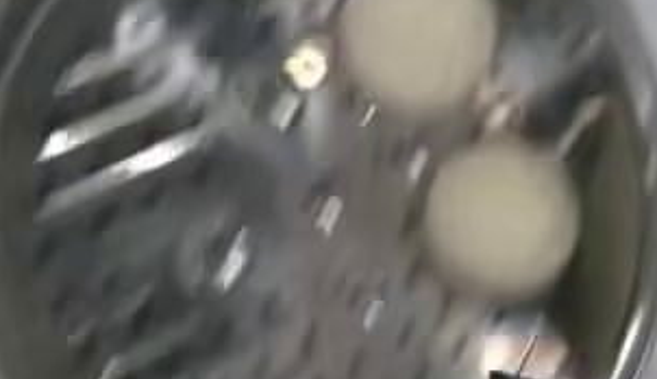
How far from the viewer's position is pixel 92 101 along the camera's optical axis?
0.31 meters

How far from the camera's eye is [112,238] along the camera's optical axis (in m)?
0.31

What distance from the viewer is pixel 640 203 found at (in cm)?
32.7

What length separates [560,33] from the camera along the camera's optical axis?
338mm

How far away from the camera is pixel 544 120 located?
354 mm

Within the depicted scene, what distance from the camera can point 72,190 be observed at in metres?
0.31

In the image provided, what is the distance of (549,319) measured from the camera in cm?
34.8

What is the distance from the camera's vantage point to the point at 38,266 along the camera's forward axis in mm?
299

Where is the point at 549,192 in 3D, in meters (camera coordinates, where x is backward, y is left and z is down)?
(-0.339, -0.104, 0.002)

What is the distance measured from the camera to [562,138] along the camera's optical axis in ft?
1.16

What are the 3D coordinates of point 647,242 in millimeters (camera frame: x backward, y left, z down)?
(-322, -143, 24)

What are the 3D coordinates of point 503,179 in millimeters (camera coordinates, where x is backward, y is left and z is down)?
(-340, -82, -4)
